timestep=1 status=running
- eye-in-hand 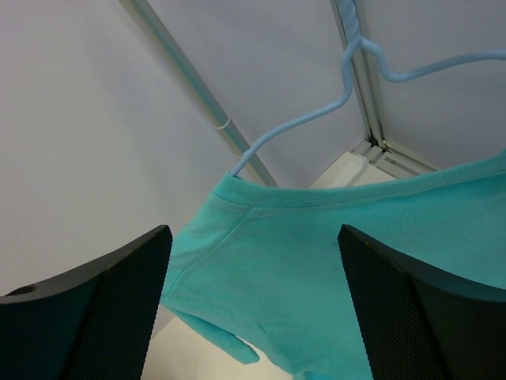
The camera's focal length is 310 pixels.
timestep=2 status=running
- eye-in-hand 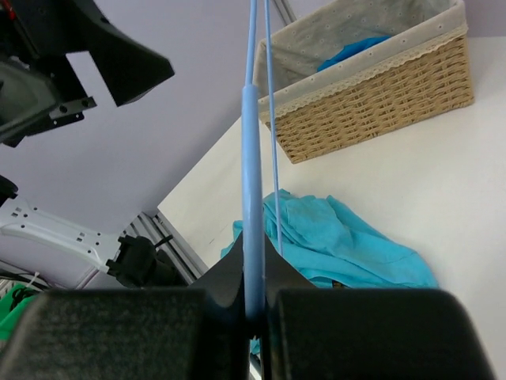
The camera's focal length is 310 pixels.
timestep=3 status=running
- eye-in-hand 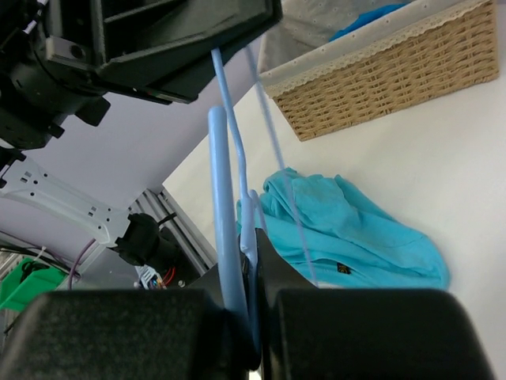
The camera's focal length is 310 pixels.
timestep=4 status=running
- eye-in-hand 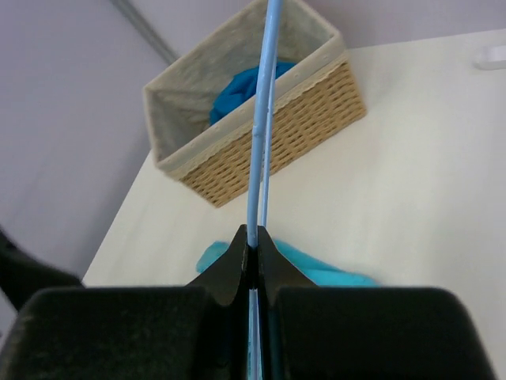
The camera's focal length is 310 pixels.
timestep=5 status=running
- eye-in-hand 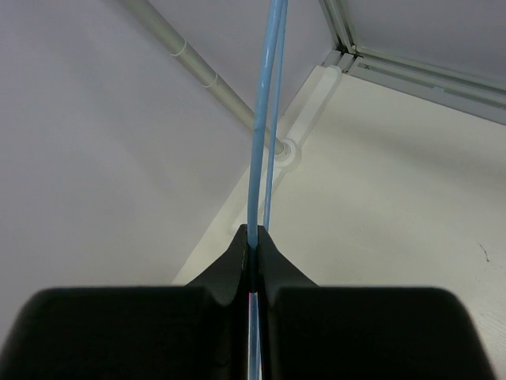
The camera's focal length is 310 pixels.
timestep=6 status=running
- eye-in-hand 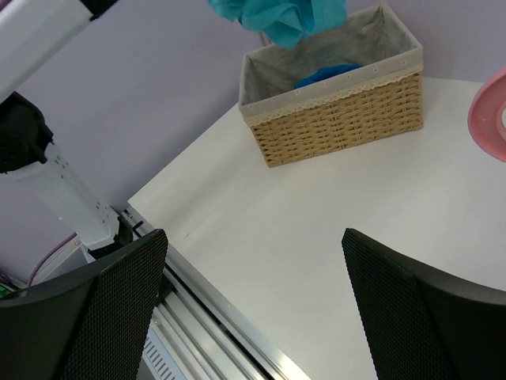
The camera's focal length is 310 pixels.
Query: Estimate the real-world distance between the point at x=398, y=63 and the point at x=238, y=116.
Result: About 509 mm.
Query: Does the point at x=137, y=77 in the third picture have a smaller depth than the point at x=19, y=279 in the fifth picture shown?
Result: Yes.
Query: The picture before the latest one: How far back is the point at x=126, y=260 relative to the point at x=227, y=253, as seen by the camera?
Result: About 405 mm.
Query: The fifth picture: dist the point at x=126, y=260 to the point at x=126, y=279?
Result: About 44 mm.
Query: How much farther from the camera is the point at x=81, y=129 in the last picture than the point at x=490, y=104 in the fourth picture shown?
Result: 294 mm.
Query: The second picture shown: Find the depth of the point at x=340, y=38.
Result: About 684 mm.
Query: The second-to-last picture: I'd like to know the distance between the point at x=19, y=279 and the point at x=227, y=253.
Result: About 426 mm.
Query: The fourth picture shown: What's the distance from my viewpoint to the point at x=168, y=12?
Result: About 756 mm.
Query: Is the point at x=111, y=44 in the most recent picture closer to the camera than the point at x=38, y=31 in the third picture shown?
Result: No.
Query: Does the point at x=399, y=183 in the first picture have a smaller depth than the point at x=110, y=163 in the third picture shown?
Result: Yes.
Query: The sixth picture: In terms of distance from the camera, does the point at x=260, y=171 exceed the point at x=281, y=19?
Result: Yes.
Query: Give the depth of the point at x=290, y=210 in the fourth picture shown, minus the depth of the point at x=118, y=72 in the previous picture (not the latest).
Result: 196 mm.
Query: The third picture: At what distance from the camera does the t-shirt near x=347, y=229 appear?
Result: About 439 mm.
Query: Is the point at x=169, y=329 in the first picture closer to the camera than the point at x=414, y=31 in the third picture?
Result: No.
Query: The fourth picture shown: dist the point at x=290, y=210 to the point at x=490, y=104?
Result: About 355 mm.
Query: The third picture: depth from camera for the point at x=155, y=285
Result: About 651 mm.
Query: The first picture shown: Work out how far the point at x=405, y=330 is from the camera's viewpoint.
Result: About 85 mm.
